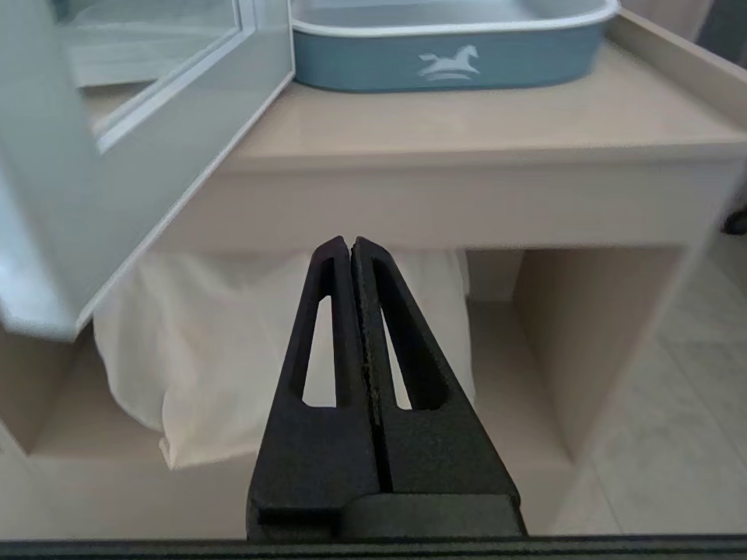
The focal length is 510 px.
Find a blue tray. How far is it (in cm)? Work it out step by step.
Pixel: (454, 47)
Endpoints: (294, 46), (599, 46)
Apparent size = 599 - 294 = 305 px
Real size ≈ 29.8 cm
Depth = focal length * real size / apparent size = 510 * 29.8 / 305 = 49.8 cm
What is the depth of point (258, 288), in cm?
64.5
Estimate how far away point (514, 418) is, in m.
0.771
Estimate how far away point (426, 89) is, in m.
0.494
